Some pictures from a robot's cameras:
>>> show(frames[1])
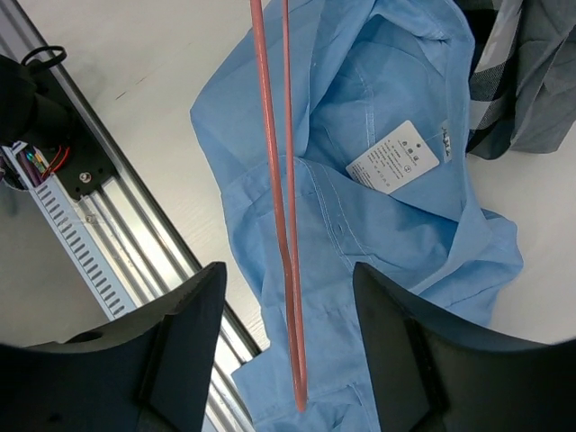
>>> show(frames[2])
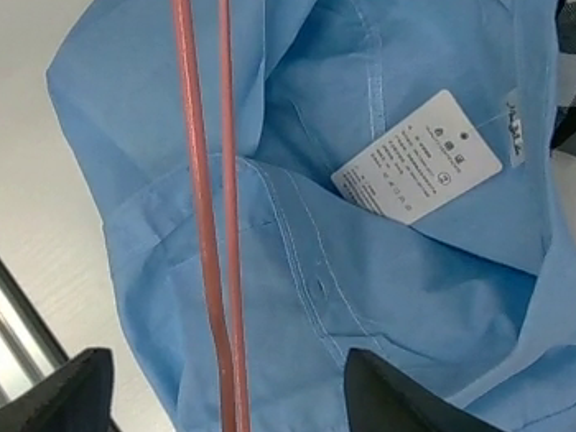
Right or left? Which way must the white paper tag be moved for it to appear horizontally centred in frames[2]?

left

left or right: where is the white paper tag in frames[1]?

right

